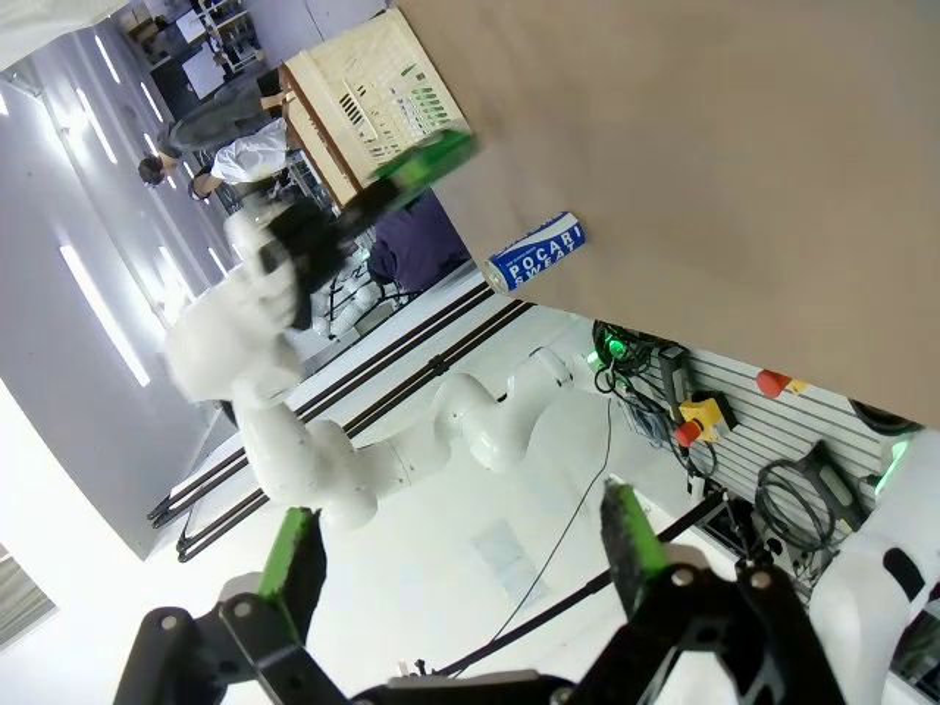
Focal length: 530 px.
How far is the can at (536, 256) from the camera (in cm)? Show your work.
Actual size ≈ 4.9 cm
Edge pixels: (524, 237), (545, 269)
Size in pixels = √((545 − 524)² + (269 − 237)²) = 38 px
Distance = focal length × actual size ÷ size in pixels = 530 × 4.9 ÷ 38 = 68.3 cm
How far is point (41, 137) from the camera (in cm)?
303.3
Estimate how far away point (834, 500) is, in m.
0.622
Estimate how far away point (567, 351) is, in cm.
111.2
